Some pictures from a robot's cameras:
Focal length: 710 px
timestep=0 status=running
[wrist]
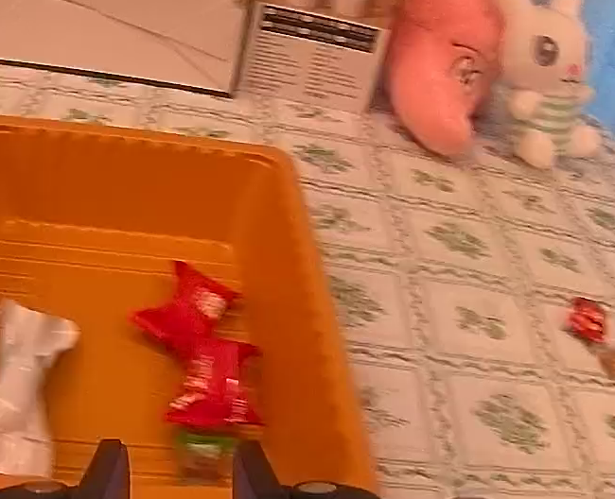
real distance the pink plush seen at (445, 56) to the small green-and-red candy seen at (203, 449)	491 millimeters
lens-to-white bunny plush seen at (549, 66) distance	663 millimeters
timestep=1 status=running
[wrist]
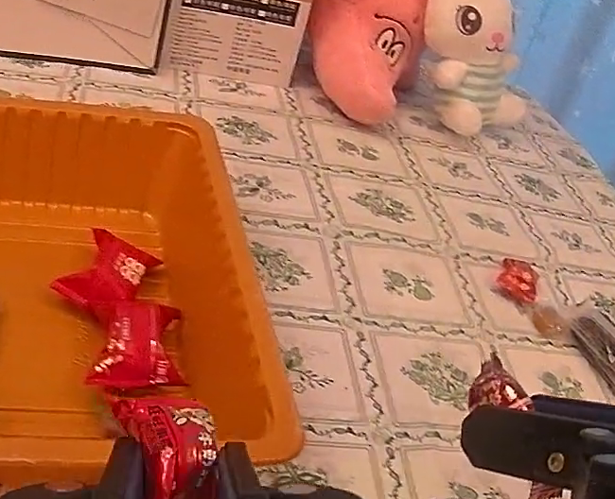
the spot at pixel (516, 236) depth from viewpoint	602 millimeters
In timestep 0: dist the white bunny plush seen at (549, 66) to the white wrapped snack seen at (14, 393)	577 millimeters
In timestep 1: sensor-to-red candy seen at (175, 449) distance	144 millimeters
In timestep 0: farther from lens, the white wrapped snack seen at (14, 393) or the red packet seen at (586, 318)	the red packet
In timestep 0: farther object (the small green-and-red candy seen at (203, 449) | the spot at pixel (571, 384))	the spot at pixel (571, 384)
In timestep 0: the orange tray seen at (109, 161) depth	443 millimeters
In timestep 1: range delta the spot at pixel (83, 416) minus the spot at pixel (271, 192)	-204 millimeters
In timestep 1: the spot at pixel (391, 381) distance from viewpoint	422 millimeters
